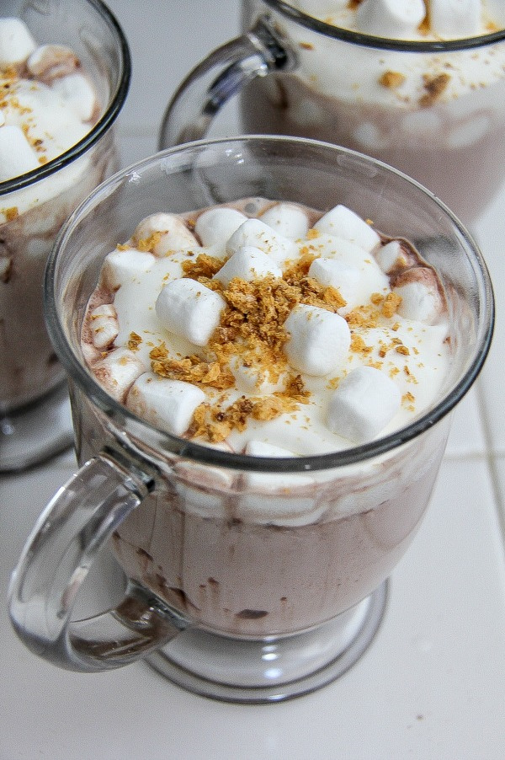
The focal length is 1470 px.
I want to know how far the hot chocolate near (271, 390) is from the mug foot near (270, 658).
1. 87mm
2. 15mm
3. 48mm
4. 27mm
1. 87mm
For a 50mm opening, is the marshmallow pile near (317, 338) narrow enough?
1. No
2. Yes
1. No
Can you tell how far the marshmallow pile near (317, 338) is from the camera?
1. 222mm
2. 320mm
2. 320mm
Jaw opening for the hot chocolate near (271, 390)?
1. 80mm
2. 144mm
1. 80mm
Give me the range from the camera to the hot chocolate near (271, 390).
1. 176mm
2. 95mm
3. 598mm
4. 324mm
4. 324mm
